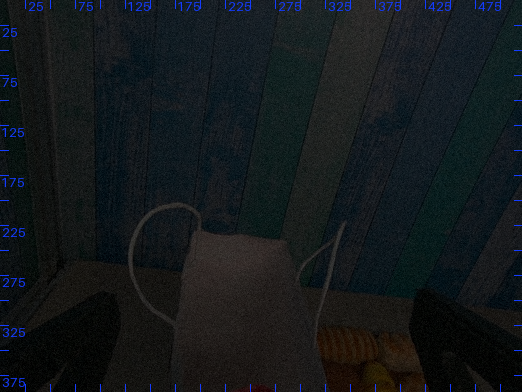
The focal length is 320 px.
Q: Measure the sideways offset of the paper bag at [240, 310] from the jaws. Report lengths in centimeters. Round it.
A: Left: 3cm
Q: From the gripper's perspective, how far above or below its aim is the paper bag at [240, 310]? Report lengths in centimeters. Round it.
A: Down: 26cm
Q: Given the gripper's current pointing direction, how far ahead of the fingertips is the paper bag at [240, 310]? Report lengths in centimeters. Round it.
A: 24cm
